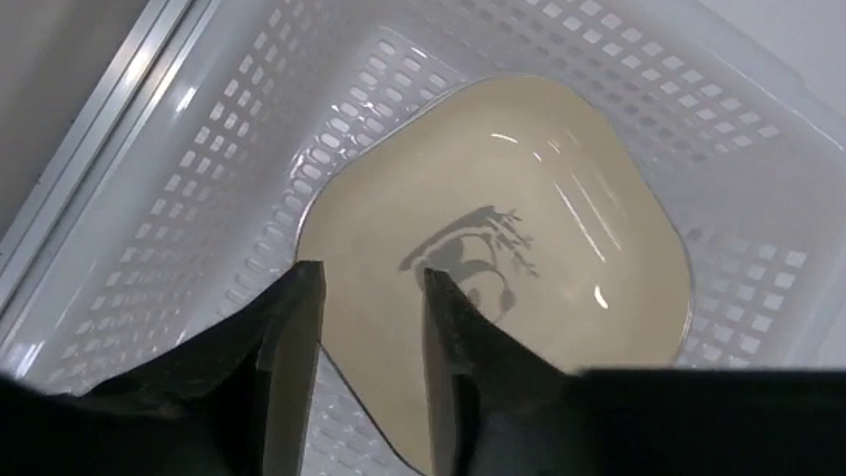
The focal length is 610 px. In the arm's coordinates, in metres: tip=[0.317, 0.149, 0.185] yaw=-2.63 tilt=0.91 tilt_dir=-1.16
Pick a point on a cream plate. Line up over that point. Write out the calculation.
Cream plate: at (511, 190)
Where the gripper would land: (348, 259)
Error right in the image ≈ 0.064 m
Error up in the image ≈ 0.028 m
Image right, in the arm's axes = (cos(yaw), sin(yaw)) = (cos(-2.63), sin(-2.63)) = (-0.872, -0.490)
Image up, in the arm's axes = (-sin(yaw), cos(yaw)) = (0.490, -0.872)
Move = error right · image right + error up · image up = 0.064 · (-0.872, -0.490) + 0.028 · (0.490, -0.872) = (-0.042, -0.056) m
Goal = tip + move = (0.317, 0.149) + (-0.042, -0.056) = (0.275, 0.093) m
Distance to move = √((-0.042)² + (-0.056)²) = 0.070 m
Lined up already (within 0.02 m)? 0.070 ≥ 0.02, so no
